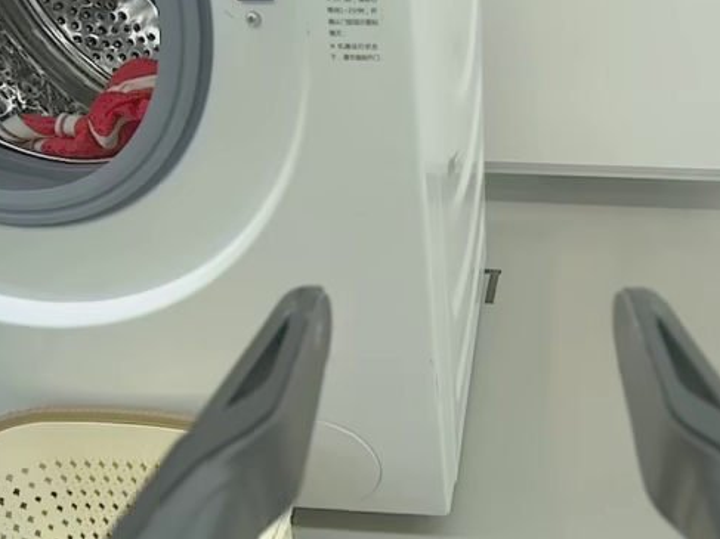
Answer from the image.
Which is at less depth: the spot at (608,151) or the spot at (141,538)?
The closer one is the spot at (141,538).
